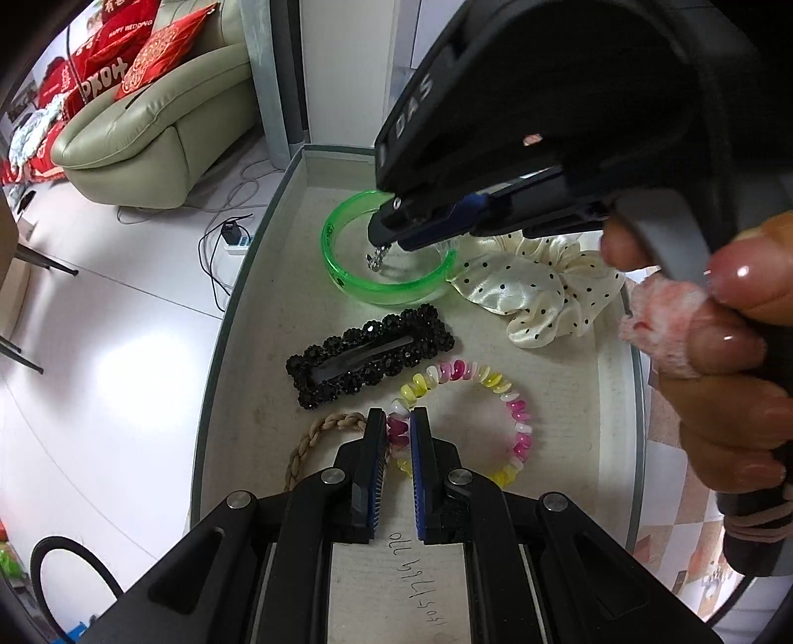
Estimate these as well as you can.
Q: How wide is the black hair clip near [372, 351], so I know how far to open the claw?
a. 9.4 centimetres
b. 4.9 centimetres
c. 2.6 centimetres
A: c. 2.6 centimetres
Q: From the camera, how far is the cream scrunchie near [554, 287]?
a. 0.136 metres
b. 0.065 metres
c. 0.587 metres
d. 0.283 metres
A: a. 0.136 metres
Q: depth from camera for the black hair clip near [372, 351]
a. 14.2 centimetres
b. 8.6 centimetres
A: a. 14.2 centimetres
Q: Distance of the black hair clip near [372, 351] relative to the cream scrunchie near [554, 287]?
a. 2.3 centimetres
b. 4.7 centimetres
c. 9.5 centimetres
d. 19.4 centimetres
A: c. 9.5 centimetres
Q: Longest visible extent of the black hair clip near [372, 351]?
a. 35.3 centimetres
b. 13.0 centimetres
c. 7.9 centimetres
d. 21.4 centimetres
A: c. 7.9 centimetres
